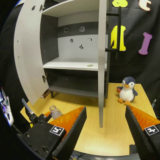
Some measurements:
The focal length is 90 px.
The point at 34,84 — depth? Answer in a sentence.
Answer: The distance from the camera to the point at 34,84 comes out to 58.9 cm.
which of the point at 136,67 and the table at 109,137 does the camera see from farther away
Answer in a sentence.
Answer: Comparing how far the point at 136,67 and the table at 109,137 are from the camera, the farther is the point at 136,67.
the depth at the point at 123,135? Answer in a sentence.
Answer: Seen from the camera, the point at 123,135 lies at a depth of 35.5 cm.
